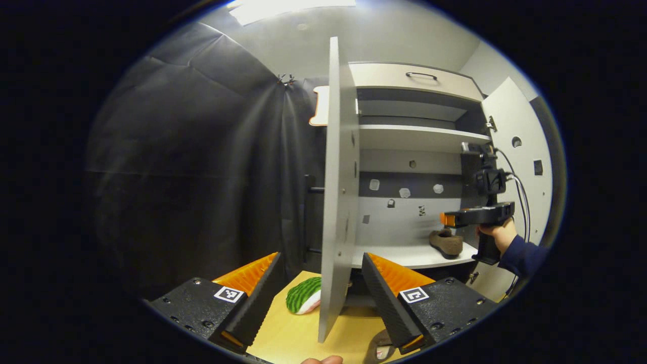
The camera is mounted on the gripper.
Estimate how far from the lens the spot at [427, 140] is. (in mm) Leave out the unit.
449
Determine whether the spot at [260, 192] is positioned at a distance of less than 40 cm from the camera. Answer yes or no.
no
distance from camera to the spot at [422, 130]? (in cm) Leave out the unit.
37.8
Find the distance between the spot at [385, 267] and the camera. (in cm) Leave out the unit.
10.7
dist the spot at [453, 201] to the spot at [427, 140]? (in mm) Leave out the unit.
352
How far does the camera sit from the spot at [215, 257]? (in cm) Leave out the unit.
41.6
